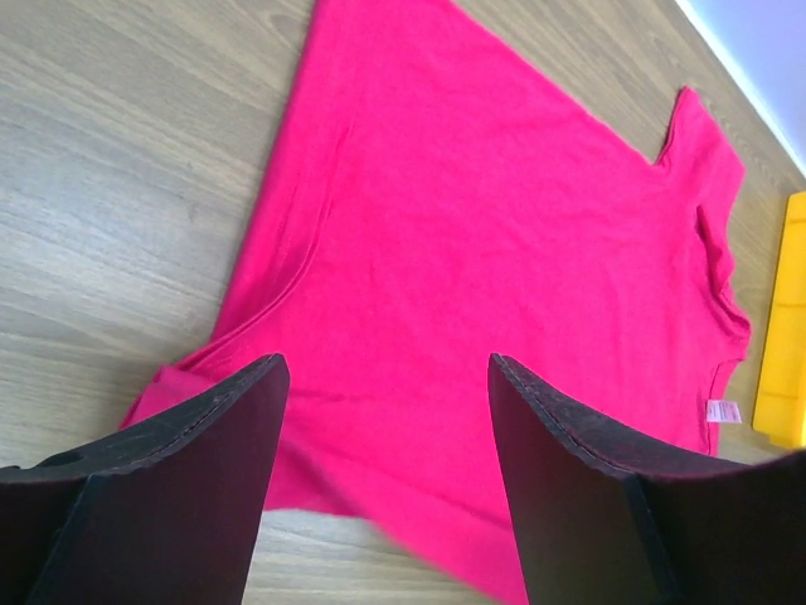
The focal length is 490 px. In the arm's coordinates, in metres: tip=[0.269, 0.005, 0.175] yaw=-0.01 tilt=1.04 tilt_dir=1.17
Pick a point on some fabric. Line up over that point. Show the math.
Fabric: at (451, 217)
Going straight down, the gripper lands at: (247, 347)
Error right in the picture ≈ 0.148 m
Error up in the picture ≈ 0.091 m
Picture right, in the arm's axes = (cos(yaw), sin(yaw)) = (cos(-0.01), sin(-0.01)) = (1.000, -0.010)
Picture up, in the arm's axes = (-sin(yaw), cos(yaw)) = (0.010, 1.000)
Move = error right × picture right + error up × picture up = 0.148 × (1.000, -0.010) + 0.091 × (0.010, 1.000) = (0.149, 0.090) m
Goal = tip + move = (0.269, 0.005) + (0.149, 0.090) = (0.418, 0.095) m
Distance to move = √(0.149² + 0.090²) = 0.174 m
Lined up before the move (within 0.02 m)? 0.174 ≥ 0.02, so no
